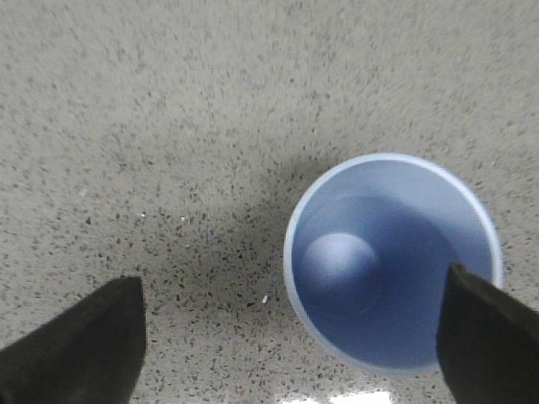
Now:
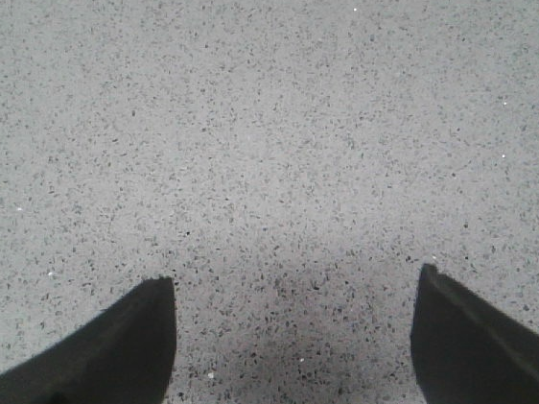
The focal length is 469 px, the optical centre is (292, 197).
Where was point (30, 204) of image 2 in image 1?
out of view
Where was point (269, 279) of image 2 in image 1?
out of view
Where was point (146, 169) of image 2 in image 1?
out of view
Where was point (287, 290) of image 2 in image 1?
out of view
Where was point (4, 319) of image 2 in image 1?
out of view
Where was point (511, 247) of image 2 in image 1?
out of view
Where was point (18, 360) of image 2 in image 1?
out of view
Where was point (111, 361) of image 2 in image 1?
on the gripper
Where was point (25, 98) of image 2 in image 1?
out of view
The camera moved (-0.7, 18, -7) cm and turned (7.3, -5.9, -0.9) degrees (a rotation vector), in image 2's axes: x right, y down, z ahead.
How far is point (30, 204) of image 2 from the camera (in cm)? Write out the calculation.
In image 1: out of view, so can't triangulate
Estimated depth ≈ 28.9 cm
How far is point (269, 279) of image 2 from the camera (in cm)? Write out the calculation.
In image 1: out of view, so can't triangulate
Estimated depth ≈ 27.1 cm
